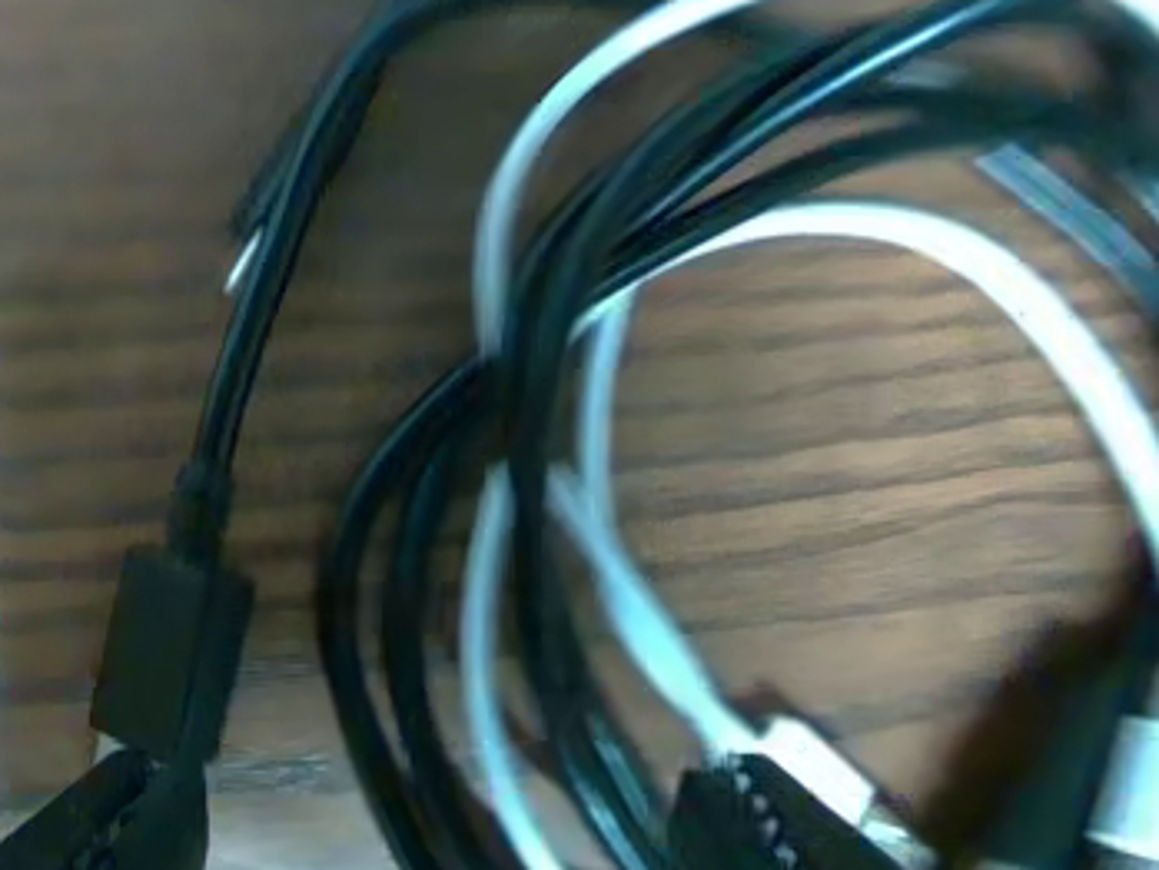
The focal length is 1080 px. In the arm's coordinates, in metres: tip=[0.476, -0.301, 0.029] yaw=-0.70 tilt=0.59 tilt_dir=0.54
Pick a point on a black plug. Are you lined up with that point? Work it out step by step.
Black plug: pixel (171, 652)
Where the gripper would land: (375, 750)
Offset right in the image ≈ -0.023 m
Offset up in the image ≈ 0.012 m
Image right, in the arm's axes = (cos(yaw), sin(yaw)) = (cos(-0.70), sin(-0.70)) = (0.765, -0.644)
Image up, in the arm's axes = (-sin(yaw), cos(yaw)) = (0.644, 0.765)
Move = offset right * image right + offset up * image up = -0.023 * (0.765, -0.644) + 0.012 * (0.644, 0.765) = (-0.010, 0.024) m
Target = tip + move = (0.476, -0.301) + (-0.010, 0.024) = (0.466, -0.277) m
Length of the move = sqrt((-0.010)^2 + 0.024^2) = 0.026 m
Lined up (within 0.02 m)? 0.026 >= 0.02, so no
